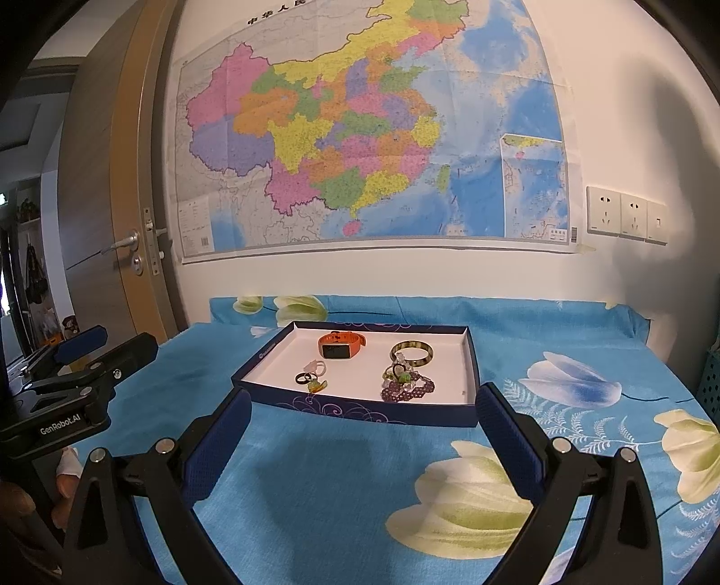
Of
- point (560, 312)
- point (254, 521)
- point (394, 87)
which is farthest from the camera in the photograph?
point (560, 312)

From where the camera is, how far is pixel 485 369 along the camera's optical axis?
1.123 ft

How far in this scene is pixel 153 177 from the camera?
1.815 ft

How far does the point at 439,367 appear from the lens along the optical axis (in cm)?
36.4

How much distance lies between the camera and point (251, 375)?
0.36 m

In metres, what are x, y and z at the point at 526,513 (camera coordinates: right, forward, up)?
(0.131, 0.145, -0.160)

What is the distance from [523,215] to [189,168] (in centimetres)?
76.7

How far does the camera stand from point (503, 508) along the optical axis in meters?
0.16

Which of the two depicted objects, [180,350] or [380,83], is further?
[180,350]

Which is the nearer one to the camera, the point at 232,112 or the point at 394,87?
the point at 394,87

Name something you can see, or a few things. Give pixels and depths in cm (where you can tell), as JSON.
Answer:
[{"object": "green bangle", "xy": [412, 352]}, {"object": "purple bead bracelet", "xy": [407, 389]}, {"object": "orange watch", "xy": [341, 345], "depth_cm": 39.8}, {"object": "dark blue tray", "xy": [360, 412], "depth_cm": 27.9}]

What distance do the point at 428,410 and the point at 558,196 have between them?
433 millimetres

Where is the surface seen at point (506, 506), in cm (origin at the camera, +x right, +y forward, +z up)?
(11.7, 15.8, -15.7)

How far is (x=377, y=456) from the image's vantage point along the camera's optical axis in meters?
0.23

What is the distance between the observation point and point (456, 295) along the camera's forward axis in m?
0.49

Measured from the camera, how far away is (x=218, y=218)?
568 mm

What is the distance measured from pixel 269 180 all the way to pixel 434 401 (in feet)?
1.66

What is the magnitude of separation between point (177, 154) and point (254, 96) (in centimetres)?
28.3
